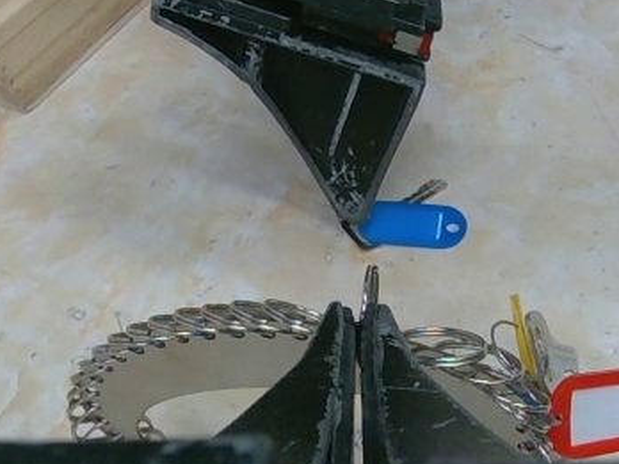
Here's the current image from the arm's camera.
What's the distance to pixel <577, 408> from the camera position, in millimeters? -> 172 millimeters
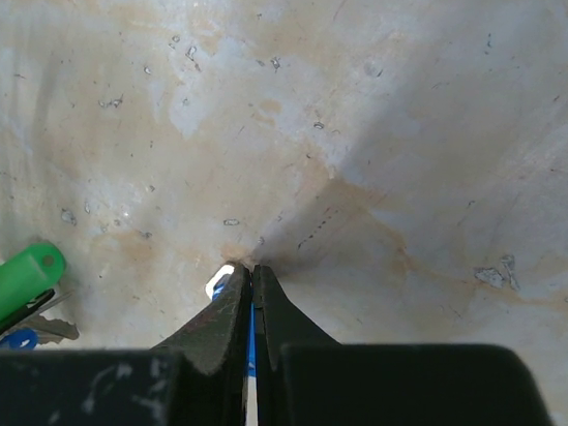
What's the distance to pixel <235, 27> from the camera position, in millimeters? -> 119 millimeters
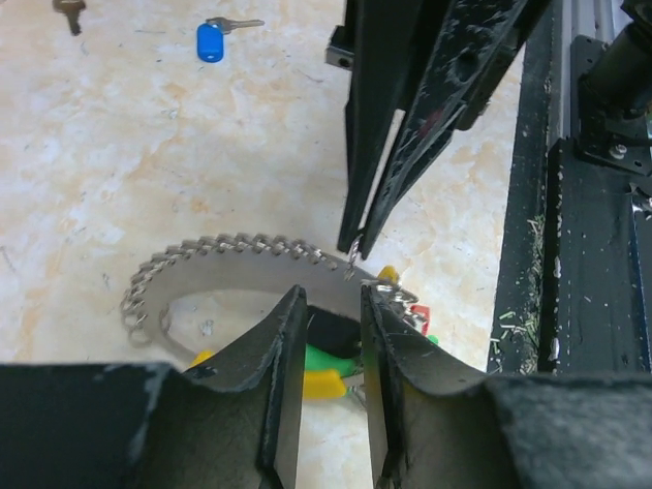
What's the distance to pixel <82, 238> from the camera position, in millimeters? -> 243 millimeters
